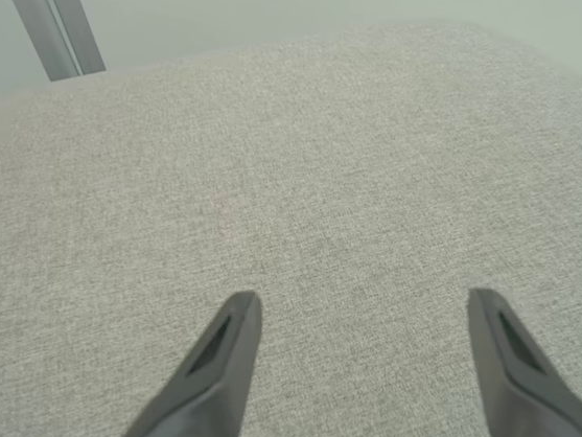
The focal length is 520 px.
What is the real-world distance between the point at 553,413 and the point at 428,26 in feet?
1.525

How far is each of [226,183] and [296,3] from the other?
56.0 centimetres

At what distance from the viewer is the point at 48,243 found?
0.254 metres

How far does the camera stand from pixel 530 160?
0.275 metres

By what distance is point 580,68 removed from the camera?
2.957ft

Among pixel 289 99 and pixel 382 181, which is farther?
pixel 289 99

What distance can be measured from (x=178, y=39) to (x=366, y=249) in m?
0.619

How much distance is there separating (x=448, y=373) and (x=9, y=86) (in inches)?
29.41

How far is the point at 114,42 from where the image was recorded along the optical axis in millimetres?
747

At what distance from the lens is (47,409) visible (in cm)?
18.6

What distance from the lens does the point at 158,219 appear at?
0.261m

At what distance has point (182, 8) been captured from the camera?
738mm

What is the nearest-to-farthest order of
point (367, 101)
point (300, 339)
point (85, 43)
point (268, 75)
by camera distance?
point (300, 339), point (367, 101), point (268, 75), point (85, 43)

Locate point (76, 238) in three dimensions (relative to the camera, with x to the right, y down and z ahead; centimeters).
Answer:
(-10.1, 1.0, 25.5)

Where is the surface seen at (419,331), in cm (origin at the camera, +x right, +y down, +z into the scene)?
(5.0, 4.4, 19.4)

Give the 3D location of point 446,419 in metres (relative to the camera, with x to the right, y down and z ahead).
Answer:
(0.053, 0.069, 0.167)

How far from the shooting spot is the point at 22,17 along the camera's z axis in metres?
0.703

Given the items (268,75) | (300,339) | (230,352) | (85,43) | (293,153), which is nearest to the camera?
(230,352)

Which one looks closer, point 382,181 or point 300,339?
point 300,339

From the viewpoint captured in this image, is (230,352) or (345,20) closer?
(230,352)

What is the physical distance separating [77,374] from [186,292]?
5.2 centimetres

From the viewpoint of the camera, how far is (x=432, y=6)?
2.605ft

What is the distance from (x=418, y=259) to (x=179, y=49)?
2.089ft
